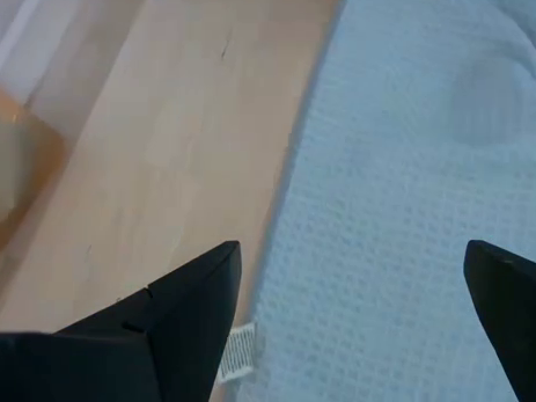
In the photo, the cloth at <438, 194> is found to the right of the gripper.
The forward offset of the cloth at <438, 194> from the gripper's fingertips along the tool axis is 0.115 metres.
